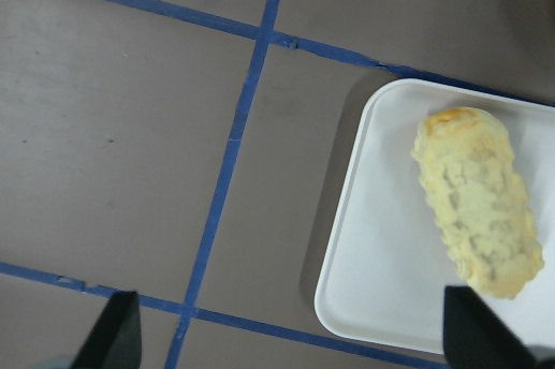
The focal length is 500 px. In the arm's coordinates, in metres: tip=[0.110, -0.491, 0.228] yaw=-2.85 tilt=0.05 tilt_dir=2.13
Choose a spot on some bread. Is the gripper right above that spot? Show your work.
Bread: at (477, 194)
Where the gripper would land: (263, 146)
Offset right in the image ≈ 0.150 m
Offset up in the image ≈ -0.032 m
Image right, in the arm's axes = (cos(yaw), sin(yaw)) = (cos(-2.85), sin(-2.85)) = (-0.958, -0.287)
Image up, in the arm's axes = (-sin(yaw), cos(yaw)) = (0.287, -0.958)
Move = offset right * image right + offset up * image up = 0.150 * (-0.958, -0.287) + (-0.032) * (0.287, -0.958) = (-0.153, -0.012) m
Target = tip + move = (0.110, -0.491) + (-0.153, -0.012) = (-0.043, -0.503) m
Length of the move = sqrt((-0.153)^2 + (-0.012)^2) = 0.153 m
Lined up (within 0.02 m)? 0.153 >= 0.02, so no
